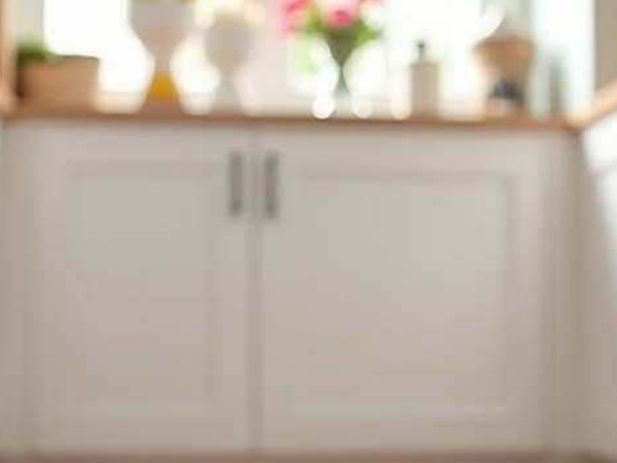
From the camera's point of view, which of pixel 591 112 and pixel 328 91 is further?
pixel 328 91

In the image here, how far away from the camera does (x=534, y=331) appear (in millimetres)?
3187

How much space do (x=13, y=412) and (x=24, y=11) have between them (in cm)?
102

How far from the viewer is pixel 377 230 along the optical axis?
3174mm

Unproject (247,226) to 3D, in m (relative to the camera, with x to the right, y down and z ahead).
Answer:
(-0.12, -0.01, 3.15)

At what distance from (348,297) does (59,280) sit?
583mm

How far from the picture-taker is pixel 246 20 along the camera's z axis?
3.44 metres

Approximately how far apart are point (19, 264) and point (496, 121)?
1017 millimetres

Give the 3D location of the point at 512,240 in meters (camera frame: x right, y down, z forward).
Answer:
(0.42, 0.02, 3.20)

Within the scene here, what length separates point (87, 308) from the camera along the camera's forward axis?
10.2 feet

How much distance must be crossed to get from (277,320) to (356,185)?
0.32 meters

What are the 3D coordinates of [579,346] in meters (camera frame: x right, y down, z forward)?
(0.56, 0.24, 3.18)

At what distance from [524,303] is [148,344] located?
775mm

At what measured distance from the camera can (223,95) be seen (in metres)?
3.42

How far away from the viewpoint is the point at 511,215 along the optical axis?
3.21 metres

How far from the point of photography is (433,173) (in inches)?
126

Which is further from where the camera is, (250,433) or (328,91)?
(328,91)

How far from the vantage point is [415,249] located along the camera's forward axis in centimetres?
318

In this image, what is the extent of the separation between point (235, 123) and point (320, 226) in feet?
0.89

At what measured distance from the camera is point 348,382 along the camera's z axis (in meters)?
3.14
